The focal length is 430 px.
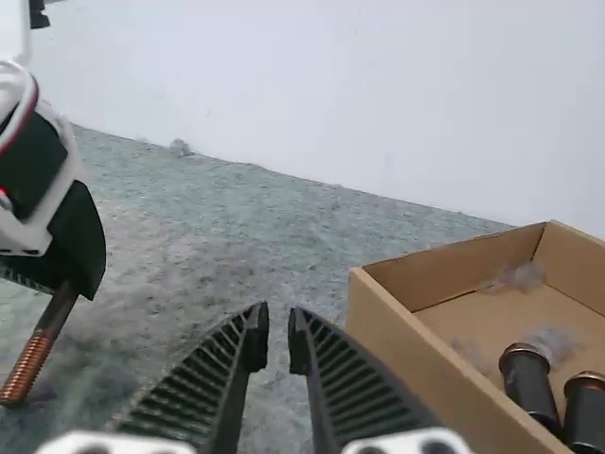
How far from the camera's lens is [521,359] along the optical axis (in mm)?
201

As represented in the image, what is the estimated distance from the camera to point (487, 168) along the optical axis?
0.37 meters

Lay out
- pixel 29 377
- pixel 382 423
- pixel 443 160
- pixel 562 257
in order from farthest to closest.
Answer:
pixel 443 160 > pixel 562 257 > pixel 29 377 > pixel 382 423

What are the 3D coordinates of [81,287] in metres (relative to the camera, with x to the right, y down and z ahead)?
(-0.095, 0.028, 0.187)

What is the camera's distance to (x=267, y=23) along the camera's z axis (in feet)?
1.32

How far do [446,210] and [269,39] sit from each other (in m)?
0.23

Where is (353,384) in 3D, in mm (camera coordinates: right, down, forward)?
(11, 34, 90)

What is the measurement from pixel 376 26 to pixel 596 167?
211mm

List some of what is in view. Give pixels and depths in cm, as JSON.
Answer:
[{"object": "white wall", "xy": [378, 96], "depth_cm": 38.6}]

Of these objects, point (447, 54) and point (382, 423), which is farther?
point (447, 54)

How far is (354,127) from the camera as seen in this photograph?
1.334 ft

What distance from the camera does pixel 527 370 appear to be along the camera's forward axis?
7.64 inches

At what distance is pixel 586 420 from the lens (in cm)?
16.5

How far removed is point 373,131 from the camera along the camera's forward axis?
0.40 meters

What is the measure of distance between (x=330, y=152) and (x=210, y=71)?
0.499 feet

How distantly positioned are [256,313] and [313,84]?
1.078 feet

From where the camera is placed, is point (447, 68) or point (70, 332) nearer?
point (70, 332)

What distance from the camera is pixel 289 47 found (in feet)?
1.32
